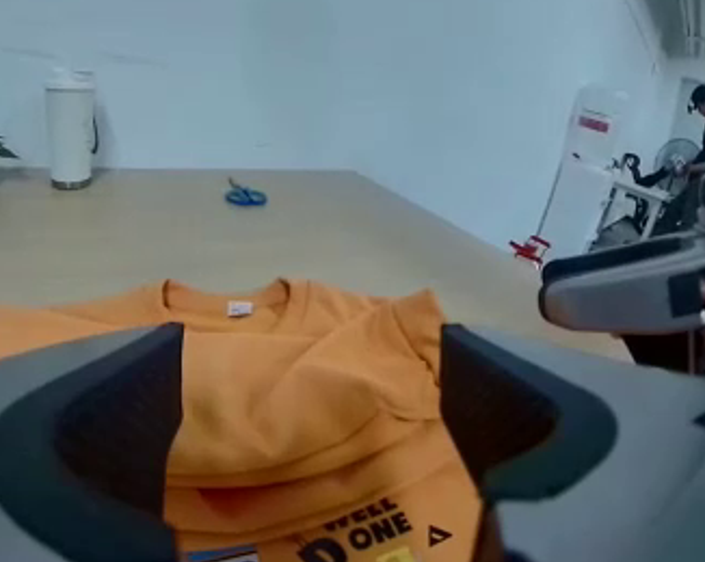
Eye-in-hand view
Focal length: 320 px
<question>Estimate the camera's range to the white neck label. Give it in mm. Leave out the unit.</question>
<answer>289</answer>
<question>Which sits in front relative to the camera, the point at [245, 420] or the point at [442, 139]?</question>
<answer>point at [245, 420]</answer>
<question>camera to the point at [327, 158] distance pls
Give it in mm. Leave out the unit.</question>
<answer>788</answer>
